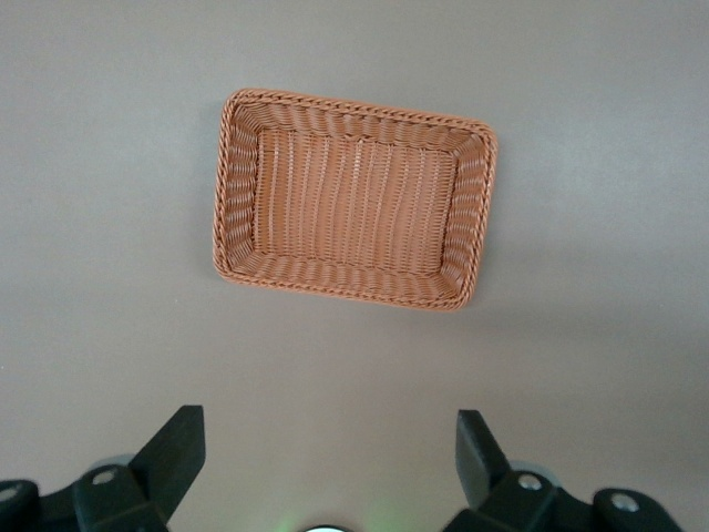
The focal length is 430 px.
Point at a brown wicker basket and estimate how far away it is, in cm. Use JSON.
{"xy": [233, 198], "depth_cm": 55.9}
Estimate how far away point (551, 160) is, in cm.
59.1
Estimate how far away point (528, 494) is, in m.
0.100
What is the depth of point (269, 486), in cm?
68.4
